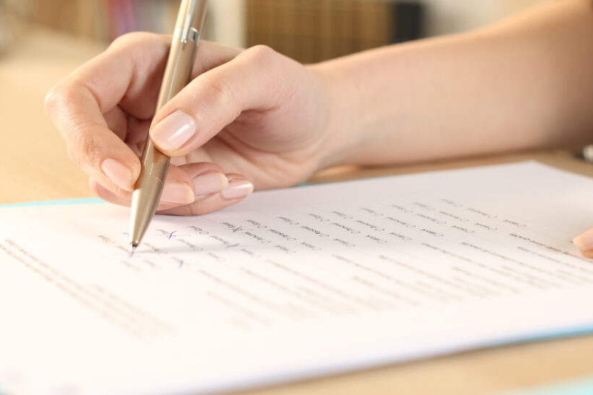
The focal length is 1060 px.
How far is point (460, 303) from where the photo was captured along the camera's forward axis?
458 millimetres

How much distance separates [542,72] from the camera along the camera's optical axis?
2.77 ft

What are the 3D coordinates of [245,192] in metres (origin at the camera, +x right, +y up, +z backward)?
(-0.03, 0.00, -0.63)

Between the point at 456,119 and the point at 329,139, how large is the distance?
12 cm

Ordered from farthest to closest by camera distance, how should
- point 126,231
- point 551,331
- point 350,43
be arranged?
point 350,43 > point 126,231 > point 551,331

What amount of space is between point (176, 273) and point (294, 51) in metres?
2.73

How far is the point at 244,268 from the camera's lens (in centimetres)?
50

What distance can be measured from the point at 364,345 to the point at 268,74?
0.89 ft

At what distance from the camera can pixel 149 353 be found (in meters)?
0.39

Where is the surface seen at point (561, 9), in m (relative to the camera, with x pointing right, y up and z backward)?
(0.22, 0.16, -0.89)

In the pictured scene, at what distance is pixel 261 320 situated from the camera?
0.43 meters

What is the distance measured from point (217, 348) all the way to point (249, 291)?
0.07m

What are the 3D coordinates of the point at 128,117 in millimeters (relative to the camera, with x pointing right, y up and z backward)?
(-116, 55, -723)

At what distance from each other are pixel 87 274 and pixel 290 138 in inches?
9.4

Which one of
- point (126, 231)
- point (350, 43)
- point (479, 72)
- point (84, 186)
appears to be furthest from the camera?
point (350, 43)

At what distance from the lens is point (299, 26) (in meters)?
3.10

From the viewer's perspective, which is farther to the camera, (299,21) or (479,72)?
(299,21)

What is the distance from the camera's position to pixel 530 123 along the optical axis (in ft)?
2.72

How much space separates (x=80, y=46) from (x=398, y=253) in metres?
0.98

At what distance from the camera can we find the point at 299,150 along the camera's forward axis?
0.71 metres

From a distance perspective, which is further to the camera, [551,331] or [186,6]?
[186,6]

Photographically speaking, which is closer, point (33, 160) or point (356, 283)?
point (356, 283)

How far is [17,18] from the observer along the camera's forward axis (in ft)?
5.06
